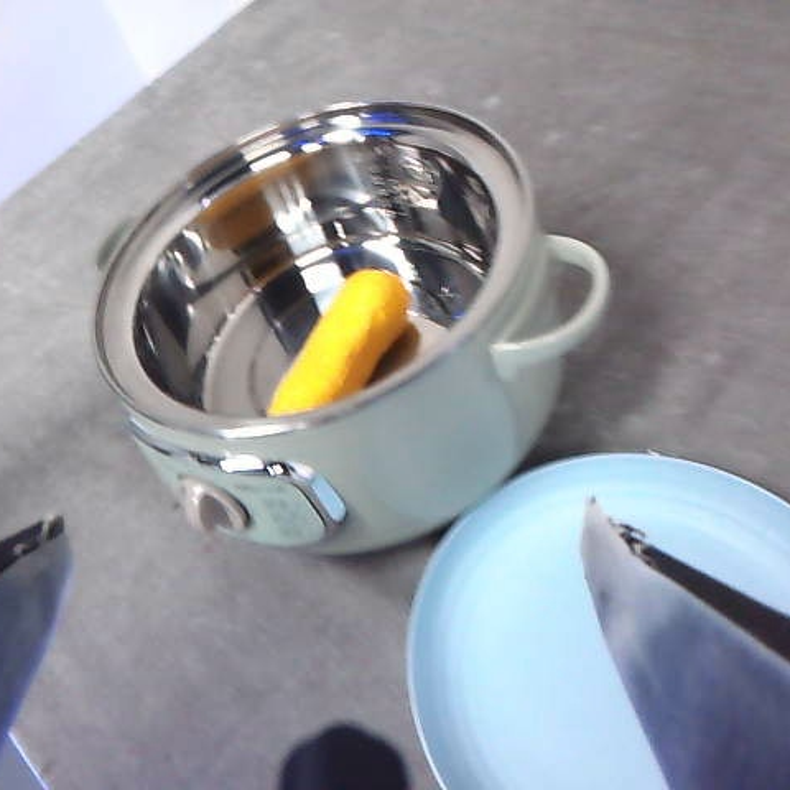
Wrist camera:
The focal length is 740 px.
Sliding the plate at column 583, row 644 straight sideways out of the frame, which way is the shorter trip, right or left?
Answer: Right
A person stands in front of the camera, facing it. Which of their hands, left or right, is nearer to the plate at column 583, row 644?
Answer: Left
